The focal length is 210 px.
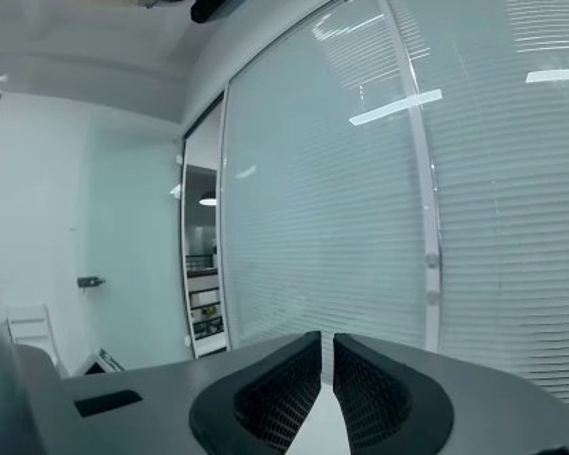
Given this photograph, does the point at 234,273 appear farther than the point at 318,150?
Yes

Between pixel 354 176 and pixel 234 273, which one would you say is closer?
pixel 354 176

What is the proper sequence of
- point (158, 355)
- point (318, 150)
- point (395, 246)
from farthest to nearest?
point (158, 355)
point (318, 150)
point (395, 246)

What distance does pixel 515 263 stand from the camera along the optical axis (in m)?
0.289

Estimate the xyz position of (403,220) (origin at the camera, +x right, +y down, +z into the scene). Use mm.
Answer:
(329, -19, 511)

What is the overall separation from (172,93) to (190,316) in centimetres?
230.6

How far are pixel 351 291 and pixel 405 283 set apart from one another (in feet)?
0.607

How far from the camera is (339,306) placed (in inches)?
26.03

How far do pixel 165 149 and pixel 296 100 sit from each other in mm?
1662

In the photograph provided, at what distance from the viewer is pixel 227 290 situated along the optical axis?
1.201m

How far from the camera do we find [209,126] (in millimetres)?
1786

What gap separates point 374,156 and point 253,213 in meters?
0.631

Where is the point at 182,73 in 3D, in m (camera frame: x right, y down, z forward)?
(-1.268, -1.767, 2.039)

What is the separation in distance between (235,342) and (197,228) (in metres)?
2.649

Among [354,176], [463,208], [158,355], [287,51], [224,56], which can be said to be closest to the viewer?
[463,208]

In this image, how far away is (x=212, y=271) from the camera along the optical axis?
2.367 meters

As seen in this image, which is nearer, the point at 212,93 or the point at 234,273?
the point at 234,273

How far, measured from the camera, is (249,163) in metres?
1.055

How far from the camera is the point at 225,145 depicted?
1255mm

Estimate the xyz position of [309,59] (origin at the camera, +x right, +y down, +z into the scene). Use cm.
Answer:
(8.0, -76.1, 78.1)

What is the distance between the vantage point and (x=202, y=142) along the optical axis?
80.65 inches

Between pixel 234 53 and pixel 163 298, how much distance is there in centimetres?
208.7

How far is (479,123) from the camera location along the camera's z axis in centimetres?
34.4
